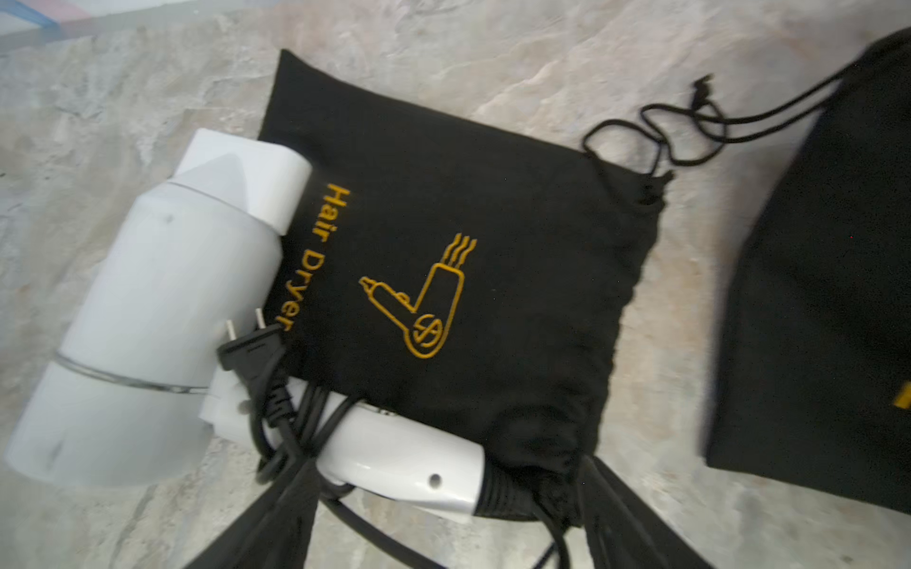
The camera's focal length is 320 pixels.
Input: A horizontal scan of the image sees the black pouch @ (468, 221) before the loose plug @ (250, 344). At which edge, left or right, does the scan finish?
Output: Left.
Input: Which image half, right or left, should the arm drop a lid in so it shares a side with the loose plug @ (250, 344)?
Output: Left.
